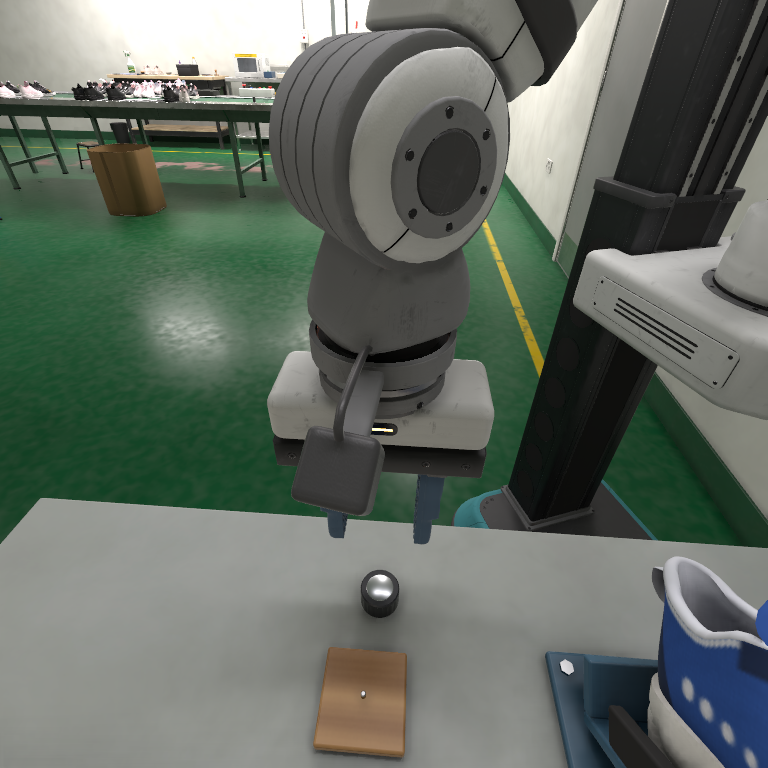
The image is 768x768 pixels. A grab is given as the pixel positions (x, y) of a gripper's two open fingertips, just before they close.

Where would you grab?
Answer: [[306, 694], [421, 704]]

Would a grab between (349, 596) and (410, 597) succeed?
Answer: Yes

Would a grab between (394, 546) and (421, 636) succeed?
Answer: No

